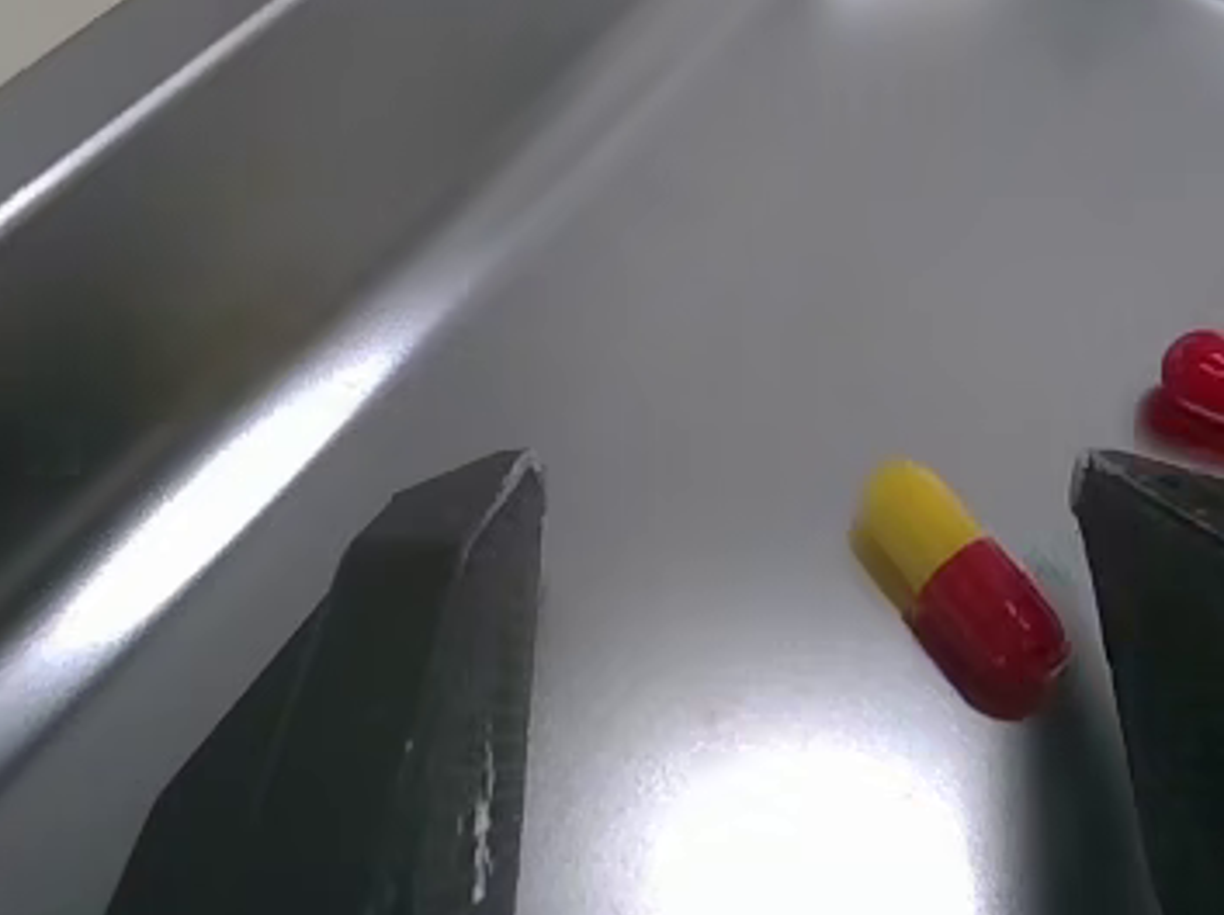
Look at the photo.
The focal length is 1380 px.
I'd like the real length of the red-yellow capsule located at (972, 604), please.
1: 4.6 cm
2: 2.1 cm
2
Compare the depth of the red-yellow capsule located at (972, 604) and the tray located at (924, 1); which is closer to the camera?
1: the tray
2: the red-yellow capsule
2
